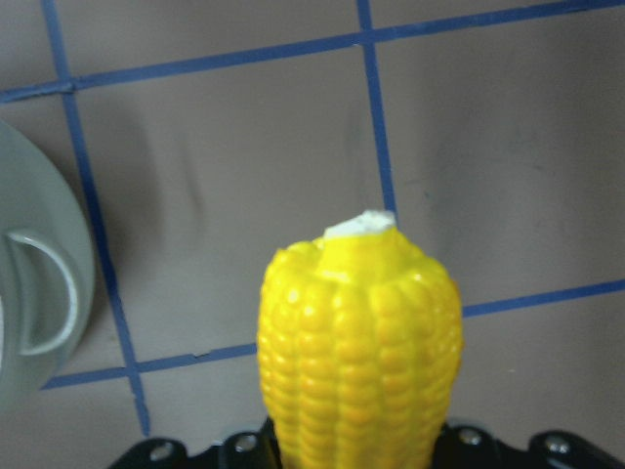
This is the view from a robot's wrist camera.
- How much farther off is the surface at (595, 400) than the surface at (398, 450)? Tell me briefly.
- Roughly 31.4 centimeters.
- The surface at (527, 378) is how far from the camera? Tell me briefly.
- It's roughly 40.8 centimeters from the lens.
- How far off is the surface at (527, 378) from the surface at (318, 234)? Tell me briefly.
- roughly 23.1 centimeters
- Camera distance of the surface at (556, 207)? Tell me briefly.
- The depth is 38.5 centimeters.
